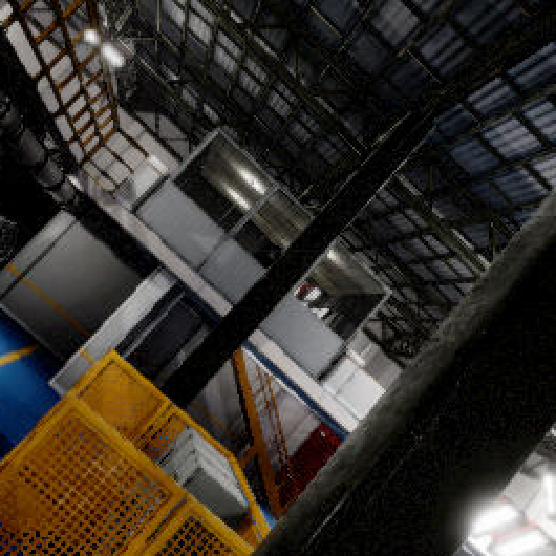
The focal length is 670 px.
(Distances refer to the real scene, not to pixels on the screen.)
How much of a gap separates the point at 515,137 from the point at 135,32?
14479 mm

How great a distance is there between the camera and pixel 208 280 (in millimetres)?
16263

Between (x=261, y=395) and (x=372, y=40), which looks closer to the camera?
(x=372, y=40)

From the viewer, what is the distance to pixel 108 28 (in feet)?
64.6

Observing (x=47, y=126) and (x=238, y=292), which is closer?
(x=47, y=126)

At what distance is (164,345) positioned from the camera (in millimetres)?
27938

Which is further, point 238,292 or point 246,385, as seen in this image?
point 246,385

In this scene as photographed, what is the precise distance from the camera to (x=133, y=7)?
779 inches

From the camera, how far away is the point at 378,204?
1886 centimetres

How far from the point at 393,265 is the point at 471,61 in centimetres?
1163

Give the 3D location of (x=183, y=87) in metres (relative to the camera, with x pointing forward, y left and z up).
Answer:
(23.16, 3.26, 6.64)

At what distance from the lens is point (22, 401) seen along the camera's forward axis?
41.7ft

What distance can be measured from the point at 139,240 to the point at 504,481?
14.3 metres

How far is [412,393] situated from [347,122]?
14.2 m

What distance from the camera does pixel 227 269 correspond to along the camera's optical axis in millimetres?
16346

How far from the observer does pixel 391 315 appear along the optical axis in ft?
93.5

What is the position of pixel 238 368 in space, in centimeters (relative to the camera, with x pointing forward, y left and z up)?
(2567, 151, -340)

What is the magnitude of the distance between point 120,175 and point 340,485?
26821 mm

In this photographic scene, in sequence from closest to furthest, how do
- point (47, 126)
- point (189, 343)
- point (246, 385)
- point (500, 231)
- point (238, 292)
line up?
point (47, 126) → point (500, 231) → point (238, 292) → point (246, 385) → point (189, 343)

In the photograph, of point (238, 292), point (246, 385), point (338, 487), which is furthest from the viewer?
point (246, 385)

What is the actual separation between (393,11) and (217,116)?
42.6ft

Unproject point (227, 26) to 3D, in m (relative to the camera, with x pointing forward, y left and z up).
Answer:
(13.33, 1.00, 5.05)

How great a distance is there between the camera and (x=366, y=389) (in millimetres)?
16900
